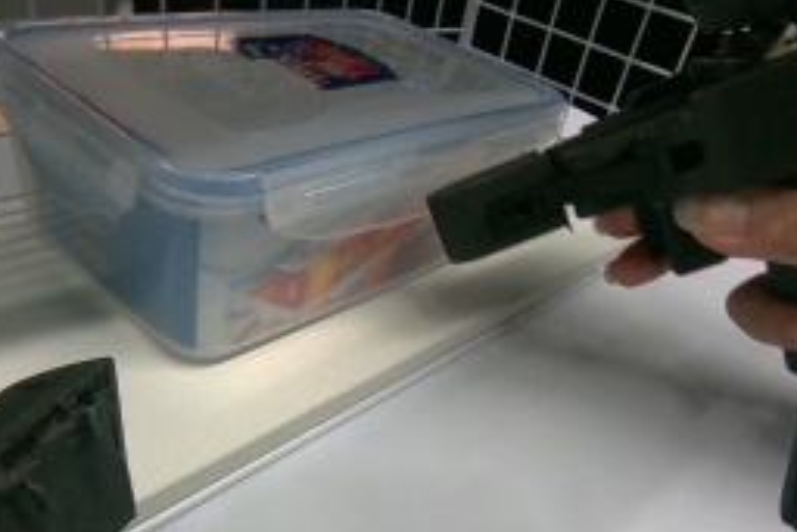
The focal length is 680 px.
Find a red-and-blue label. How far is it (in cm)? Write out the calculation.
Location: (315, 57)
Endpoints: (237, 39), (381, 80)
Span in pixels = √((381 - 237)² + (80 - 39)²) = 150 px
True span ≈ 5.5 cm
Distance from the camera = focal length × true span / span in pixels = 680 × 5.5 / 150 = 24.9 cm
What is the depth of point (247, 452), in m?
0.196
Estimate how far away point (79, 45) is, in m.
0.214
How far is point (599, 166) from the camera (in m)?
0.200
